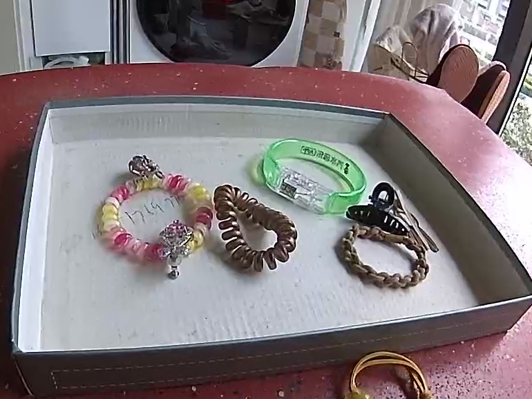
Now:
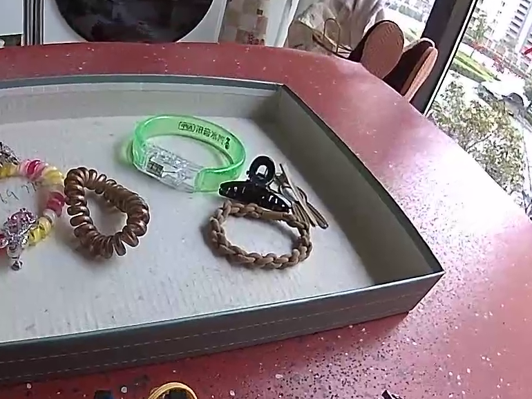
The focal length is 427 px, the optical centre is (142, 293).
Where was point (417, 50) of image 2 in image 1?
[491, 74]
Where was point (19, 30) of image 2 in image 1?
[104, 48]
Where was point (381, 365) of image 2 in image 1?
[488, 378]
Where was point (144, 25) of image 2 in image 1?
[221, 46]
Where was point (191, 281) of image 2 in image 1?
[331, 296]
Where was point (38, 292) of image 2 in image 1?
[195, 299]
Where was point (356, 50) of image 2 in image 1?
[433, 74]
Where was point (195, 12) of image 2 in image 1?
[271, 33]
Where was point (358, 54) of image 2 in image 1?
[435, 79]
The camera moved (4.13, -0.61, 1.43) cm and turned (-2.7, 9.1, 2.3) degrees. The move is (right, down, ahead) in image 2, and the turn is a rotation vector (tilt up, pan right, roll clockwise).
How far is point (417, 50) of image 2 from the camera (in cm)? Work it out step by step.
In image 1: (491, 74)
Lens distortion: too large to triangulate
Estimated depth: about 77.5 cm
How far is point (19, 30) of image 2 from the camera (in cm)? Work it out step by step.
In image 1: (104, 48)
Lens distortion: too large to triangulate
Estimated depth: about 108.7 cm
